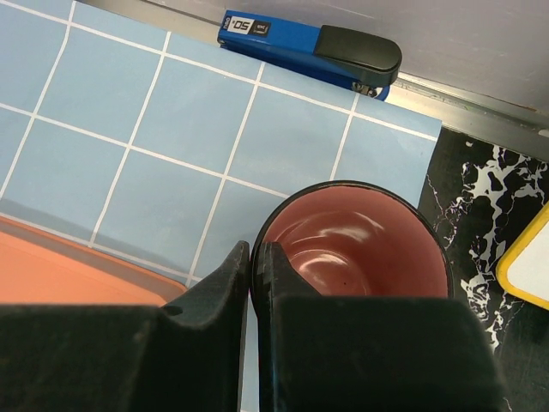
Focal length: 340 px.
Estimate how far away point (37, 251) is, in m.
0.222
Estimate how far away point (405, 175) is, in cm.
27.3
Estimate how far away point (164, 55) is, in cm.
27.8
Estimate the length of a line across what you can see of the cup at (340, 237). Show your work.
True size ≈ 7.8 cm
Opposite edges: (257, 237), (436, 239)
Size in pixels = sqrt((436 - 257)^2 + (239 - 237)^2) = 179 px
